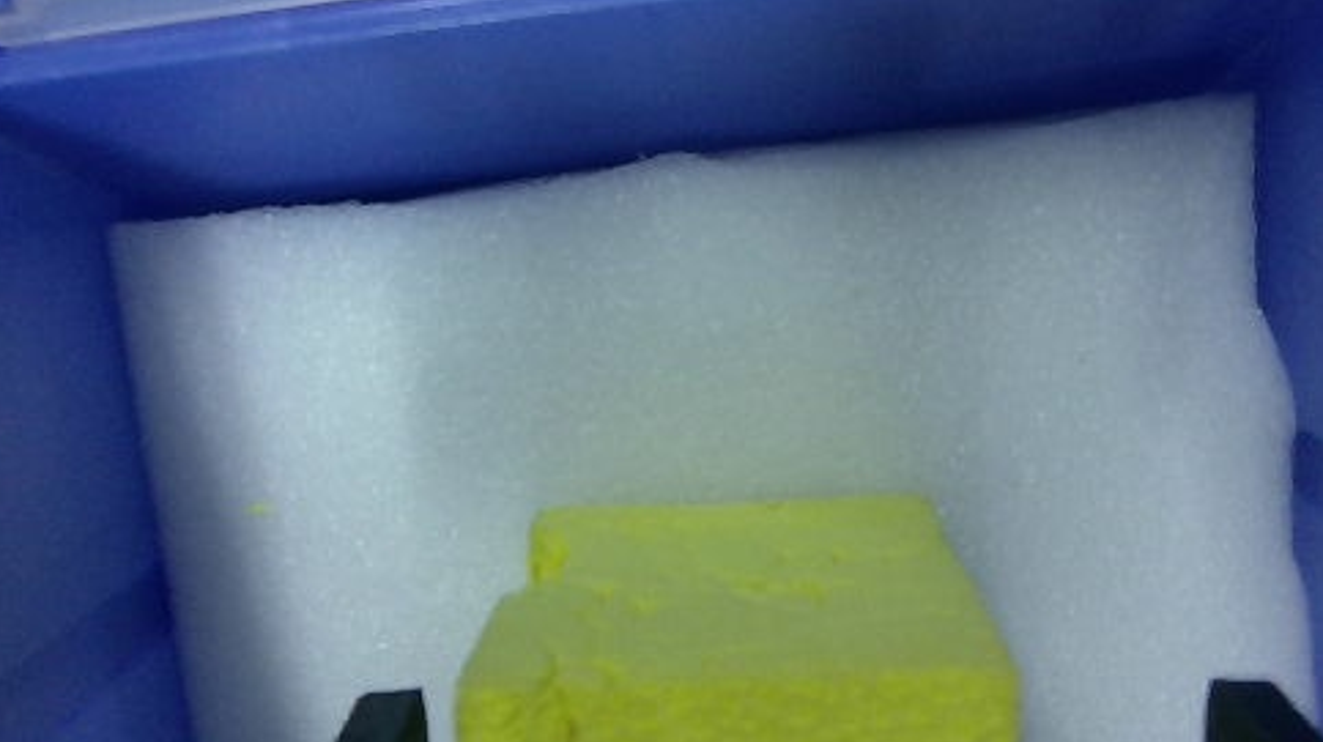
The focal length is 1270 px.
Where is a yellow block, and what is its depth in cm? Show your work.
Position in the image: (740, 710)
Endpoints: (458, 706), (1017, 706)
Span in the image = 1017 − 458 = 559 px
True span ≈ 6.2 cm
Depth = focal length × true span ÷ span in the image = 1270 × 6.2 ÷ 559 = 14.1 cm
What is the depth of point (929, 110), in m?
0.191
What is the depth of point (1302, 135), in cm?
17.7
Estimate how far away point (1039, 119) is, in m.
0.190
